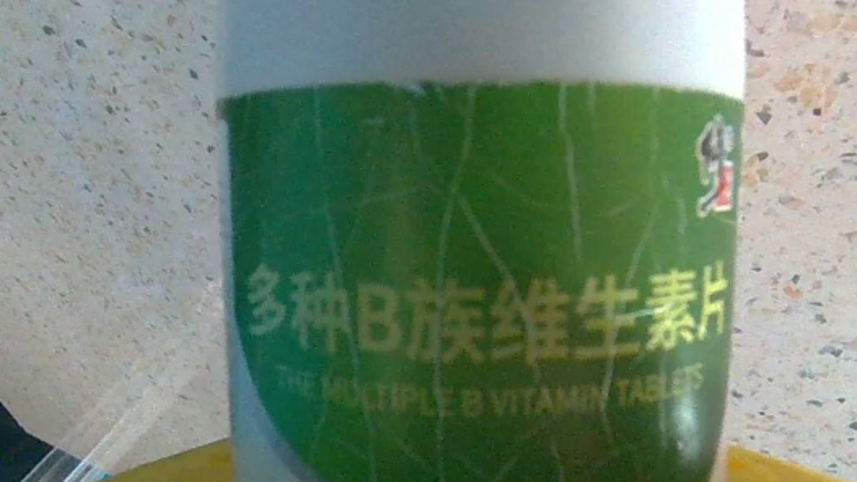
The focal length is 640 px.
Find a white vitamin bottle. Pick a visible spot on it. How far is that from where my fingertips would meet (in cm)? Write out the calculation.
Where the fingertips would meet: pixel (477, 461), depth ≈ 9.3 cm
White vitamin bottle: pixel (481, 246), depth ≈ 4.6 cm
Forward = object depth - fingertip depth = 4.6 - 9.3 = -4.7 cm
Right of the fingertips ≈ 0.0 cm
Down from the fingertips ≈ -3.3 cm
Distance = √(forward² + right² + down²) = √((-4.7)² + 0.0² + (-3.3)²) = 5.7 cm
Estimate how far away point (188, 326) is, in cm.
27.6
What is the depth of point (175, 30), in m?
0.16
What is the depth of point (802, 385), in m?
0.15
